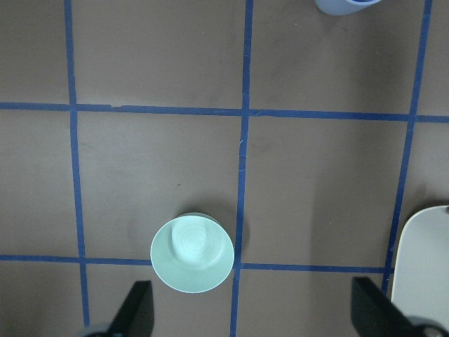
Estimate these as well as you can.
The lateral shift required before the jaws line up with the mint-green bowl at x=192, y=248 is 6.6 cm left.
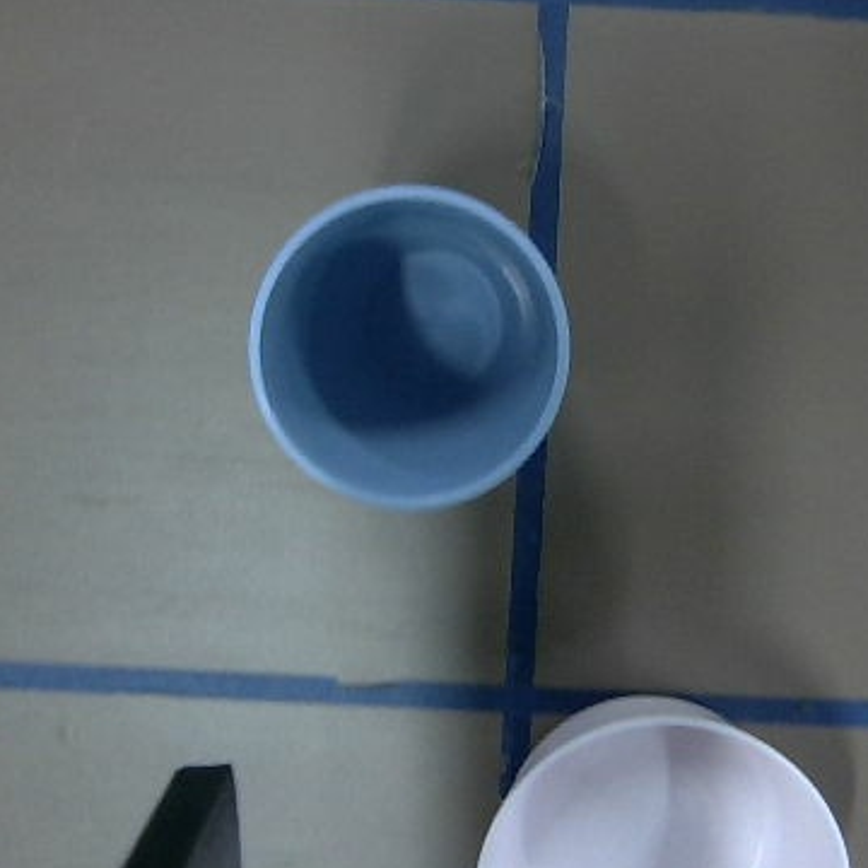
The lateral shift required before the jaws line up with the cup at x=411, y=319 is 3.7 cm left.
